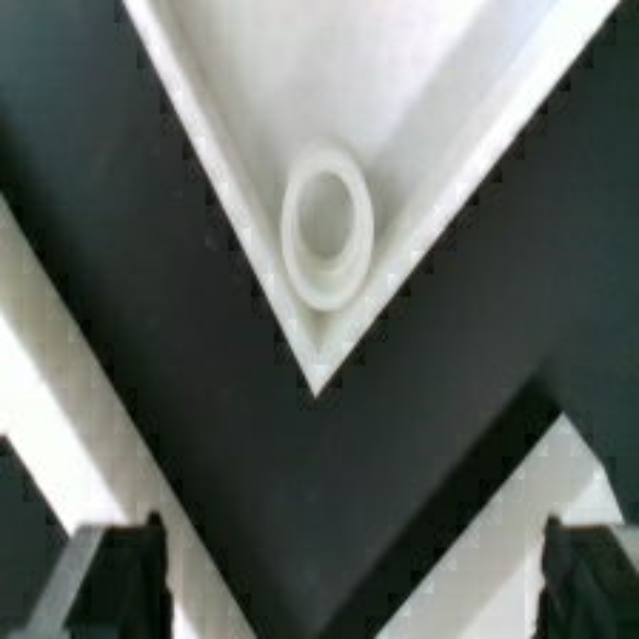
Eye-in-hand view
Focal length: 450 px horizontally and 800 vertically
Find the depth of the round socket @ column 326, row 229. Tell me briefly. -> 179 millimetres, roughly.
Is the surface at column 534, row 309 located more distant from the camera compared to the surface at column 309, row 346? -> yes
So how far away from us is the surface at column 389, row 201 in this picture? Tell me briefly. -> Roughly 182 millimetres from the viewpoint.
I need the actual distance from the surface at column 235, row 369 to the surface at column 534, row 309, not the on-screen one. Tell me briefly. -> Roughly 130 millimetres.
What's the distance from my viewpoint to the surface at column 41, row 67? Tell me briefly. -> 170 millimetres from the camera.
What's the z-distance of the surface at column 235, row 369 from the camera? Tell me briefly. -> Depth: 194 millimetres.
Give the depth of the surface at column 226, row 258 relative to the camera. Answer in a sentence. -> That's 186 millimetres.
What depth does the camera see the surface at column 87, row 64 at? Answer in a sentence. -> I'd estimate 170 millimetres.
